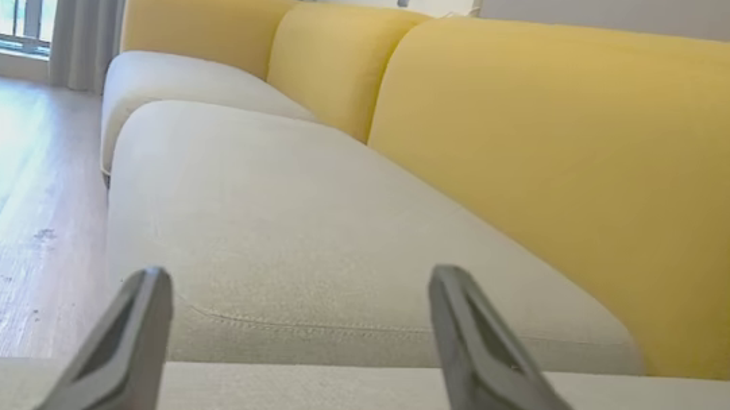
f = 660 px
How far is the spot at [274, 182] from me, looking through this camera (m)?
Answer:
approximately 0.913 m
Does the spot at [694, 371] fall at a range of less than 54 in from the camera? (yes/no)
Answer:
yes
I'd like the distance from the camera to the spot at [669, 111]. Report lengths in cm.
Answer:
approximately 85.6 cm
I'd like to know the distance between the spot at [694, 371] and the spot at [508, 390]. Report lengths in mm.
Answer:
approximately 791 mm
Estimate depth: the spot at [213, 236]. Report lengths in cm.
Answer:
approximately 68.7 cm
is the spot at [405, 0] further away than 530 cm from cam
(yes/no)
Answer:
no
